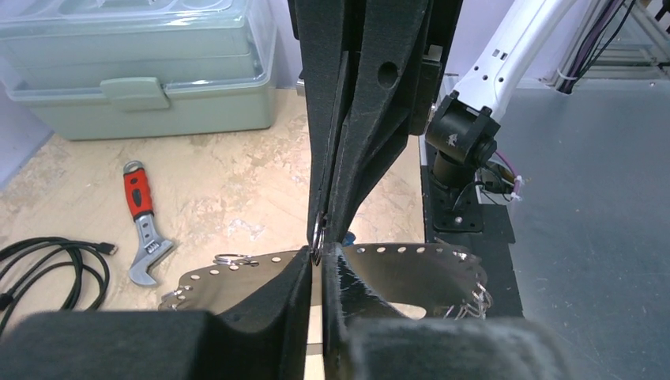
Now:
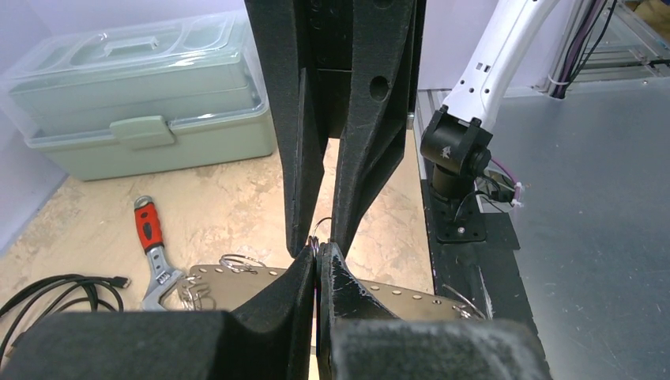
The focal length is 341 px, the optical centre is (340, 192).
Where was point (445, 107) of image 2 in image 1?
[455, 93]
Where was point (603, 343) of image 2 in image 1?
[588, 340]
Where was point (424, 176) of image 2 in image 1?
[425, 162]
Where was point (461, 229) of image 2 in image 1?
[458, 219]
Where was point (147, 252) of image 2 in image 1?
[136, 220]
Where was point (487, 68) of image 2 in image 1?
[503, 56]
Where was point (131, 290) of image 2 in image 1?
[118, 257]
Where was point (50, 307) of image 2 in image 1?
[32, 269]
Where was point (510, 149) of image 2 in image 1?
[512, 141]
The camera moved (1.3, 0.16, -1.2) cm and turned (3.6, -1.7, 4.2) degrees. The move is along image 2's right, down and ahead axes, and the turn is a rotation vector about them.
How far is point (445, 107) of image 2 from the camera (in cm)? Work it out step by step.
Same point in image 1: (455, 93)
Lens distortion: small
Without the rotation = (455, 93) rotated by (-3.6, 1.7, -4.2) degrees = (458, 107)
Parallax in x = 458 - 445 = 13 px
Pixels from centre = 458 - 340 = 118 px
Depth = (focal length · move right - pixels from centre · move ahead) / parallax = (341 · 1.3 - 118 · (-1.2)) / 13 = (443.3 - (-141.6)) / 13 = 584.9 / 13 = 45.0 cm
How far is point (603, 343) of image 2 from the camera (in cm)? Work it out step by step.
Same point in image 1: (588, 340)
Lens distortion: small
Without the rotation = (588, 340) rotated by (-3.6, 1.7, -4.2) degrees = (623, 350)
Parallax in x = 623 - 603 = 20 px
Pixels from centre = 623 - 340 = 283 px
Depth = (focal length · move right - pixels from centre · move ahead) / parallax = (341 · 1.3 - 283 · (-1.2)) / 20 = (443.3 - (-339.6)) / 20 = 782.9 / 20 = 39.1 cm
